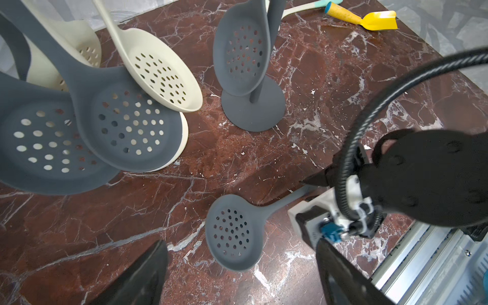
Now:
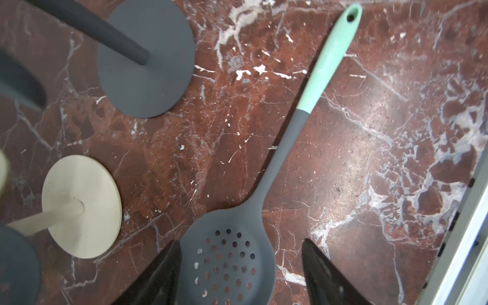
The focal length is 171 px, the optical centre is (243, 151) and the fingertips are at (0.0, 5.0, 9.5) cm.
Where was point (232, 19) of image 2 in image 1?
[304, 122]
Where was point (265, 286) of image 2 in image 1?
[249, 261]
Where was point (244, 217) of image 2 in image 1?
[254, 215]
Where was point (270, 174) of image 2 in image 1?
[281, 203]
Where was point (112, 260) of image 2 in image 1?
[140, 181]
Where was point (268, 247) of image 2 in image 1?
[259, 241]
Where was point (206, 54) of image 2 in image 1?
[284, 124]
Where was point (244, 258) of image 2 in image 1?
[243, 237]
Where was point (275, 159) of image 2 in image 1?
[288, 197]
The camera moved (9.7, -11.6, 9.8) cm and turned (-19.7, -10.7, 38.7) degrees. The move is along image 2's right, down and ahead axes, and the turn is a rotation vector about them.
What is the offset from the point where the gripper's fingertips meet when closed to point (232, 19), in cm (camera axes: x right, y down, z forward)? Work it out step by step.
In image 1: (304, 122)
Lens distortion: small
Corrected for the turn = (304, 122) rotated by (19.7, 10.7, -38.7) degrees = (292, -1)
Disparity in x = 292 - 232 = 60 px
Pixels from centre = 292 - 243 = 49 px
Depth = (focal length * move right - pixels from centre * move ahead) / disparity = (171 * 9.7 - 49 * 9.8) / 60 = (1658.7 - 480.2) / 60 = 1178.5 / 60 = 19.6 cm
Right of the camera ≈ -1.2 cm
Down from the camera ≈ -14.1 cm
From the fingertips = (right, down, depth) - fingertips = (-1.2, -14.1, 19.6) - (0.0, 5.0, 9.5) = (-1.2, -19.1, 10.1) cm
Between the fingers? no
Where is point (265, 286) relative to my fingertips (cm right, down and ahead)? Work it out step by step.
In image 1: (249, 261)
Lens distortion: small
Corrected for the turn = (249, 261) rotated by (19.7, 10.7, -38.7) degrees = (322, 163)
Disparity in y = 163 - 286 = -123 px
Pixels from centre = 163 - 151 = 12 px
Depth = (focal length * move down - pixels from centre * move ahead) / disparity = (171 * (-11.6) - 12 * 9.8) / (-123) = (-1983.6 - 117.6) / (-123) = -2101.2 / (-123) = 17.1 cm
Right of the camera ≈ 2.2 cm
Down from the camera ≈ 12.7 cm
From the fingertips = (right, down, depth) - fingertips = (2.2, 12.7, 17.1) - (0.0, 5.0, 9.5) = (2.2, 7.7, 7.6) cm
Between the fingers? no
